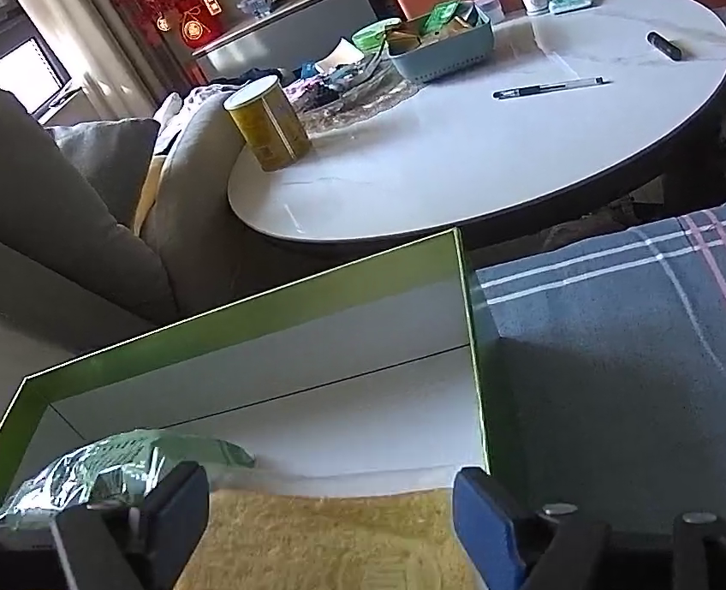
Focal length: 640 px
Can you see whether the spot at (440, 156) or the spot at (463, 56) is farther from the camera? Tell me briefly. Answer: The spot at (463, 56) is deeper.
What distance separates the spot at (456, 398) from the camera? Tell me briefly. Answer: It's about 30.0 cm away.
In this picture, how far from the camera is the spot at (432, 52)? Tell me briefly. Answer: It's 87.9 cm away.
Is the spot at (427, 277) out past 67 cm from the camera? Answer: No
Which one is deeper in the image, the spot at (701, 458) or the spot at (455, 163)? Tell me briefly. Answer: The spot at (455, 163), by depth.
